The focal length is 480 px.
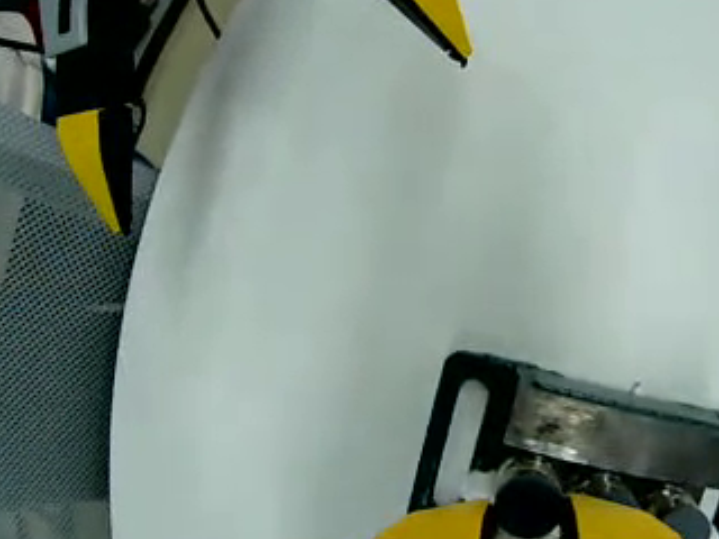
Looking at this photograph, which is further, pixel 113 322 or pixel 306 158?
pixel 113 322

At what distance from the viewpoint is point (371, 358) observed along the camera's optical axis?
0.199 metres

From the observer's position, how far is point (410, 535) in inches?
3.31

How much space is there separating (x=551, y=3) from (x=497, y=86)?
0.182 ft

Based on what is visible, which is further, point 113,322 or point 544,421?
point 113,322

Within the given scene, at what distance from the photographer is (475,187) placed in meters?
0.192

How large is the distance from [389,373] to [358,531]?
0.076 metres

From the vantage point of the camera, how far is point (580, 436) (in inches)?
5.00

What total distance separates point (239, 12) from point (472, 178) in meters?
0.184

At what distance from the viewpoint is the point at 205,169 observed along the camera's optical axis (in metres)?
0.243

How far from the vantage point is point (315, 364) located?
0.207 metres

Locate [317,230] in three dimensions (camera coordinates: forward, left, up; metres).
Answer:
(0.214, 0.019, 0.017)

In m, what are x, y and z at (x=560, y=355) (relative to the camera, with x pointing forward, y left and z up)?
(0.172, -0.077, -0.034)

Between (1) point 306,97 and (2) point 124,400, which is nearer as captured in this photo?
(1) point 306,97

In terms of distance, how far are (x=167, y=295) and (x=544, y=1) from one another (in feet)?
0.791

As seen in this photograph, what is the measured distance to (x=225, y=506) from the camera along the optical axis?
0.219 meters

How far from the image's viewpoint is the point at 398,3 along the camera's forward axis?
0.133m
